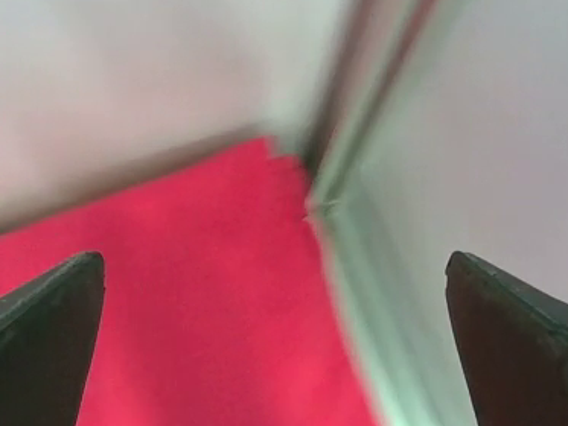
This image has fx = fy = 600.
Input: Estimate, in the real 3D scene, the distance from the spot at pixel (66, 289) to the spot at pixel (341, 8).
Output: Roughly 0.173 metres
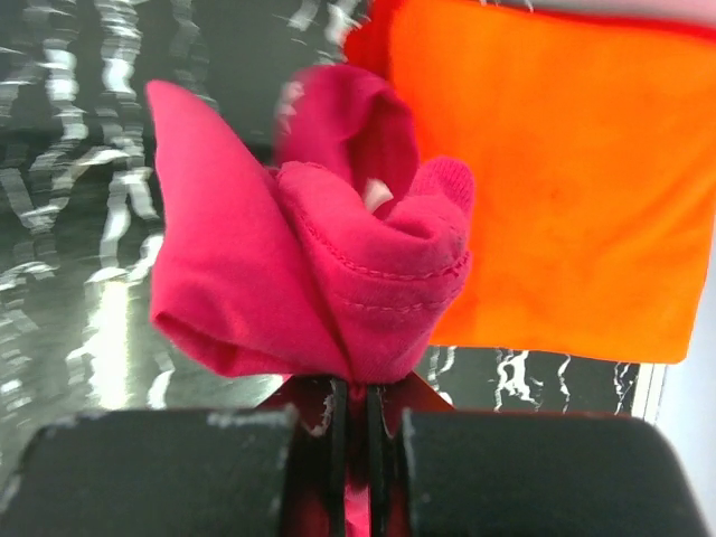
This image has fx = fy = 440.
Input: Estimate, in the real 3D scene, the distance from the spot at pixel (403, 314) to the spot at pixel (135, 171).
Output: Roughly 0.249 metres
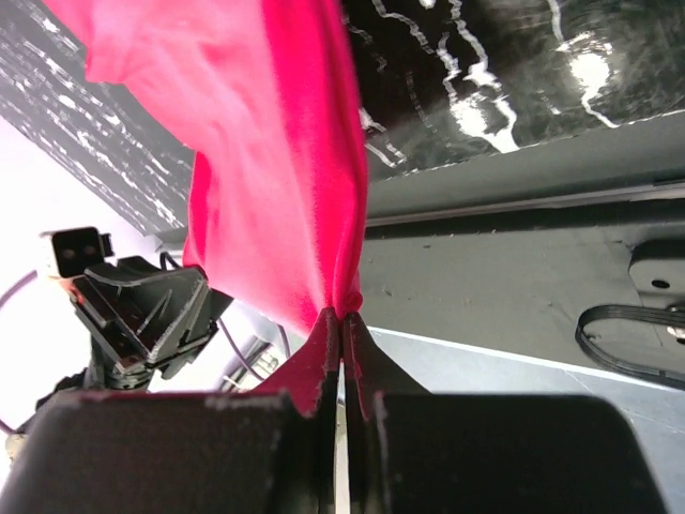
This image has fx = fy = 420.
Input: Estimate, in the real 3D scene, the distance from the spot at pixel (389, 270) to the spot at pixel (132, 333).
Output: Roughly 0.200 metres
